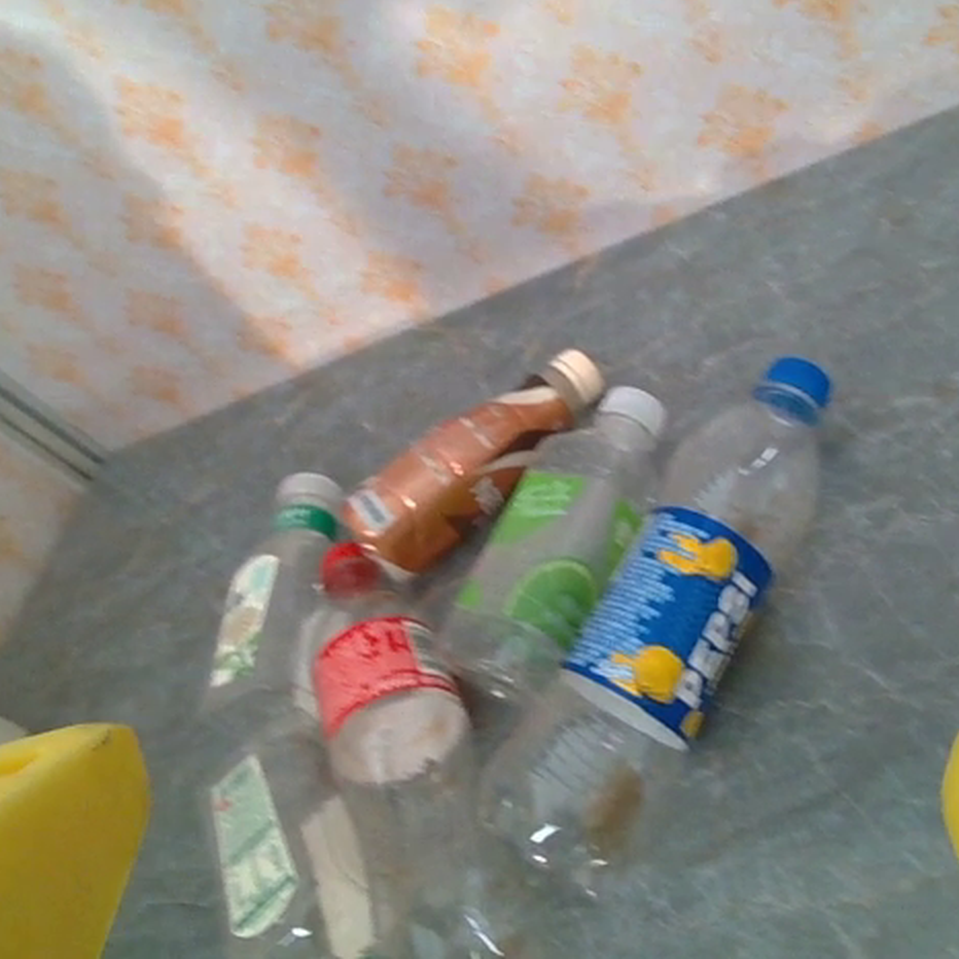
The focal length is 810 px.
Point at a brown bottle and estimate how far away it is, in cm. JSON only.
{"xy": [457, 474], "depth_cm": 42.6}
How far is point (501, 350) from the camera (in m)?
0.56
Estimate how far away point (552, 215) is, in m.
0.58
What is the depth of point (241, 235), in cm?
62.0
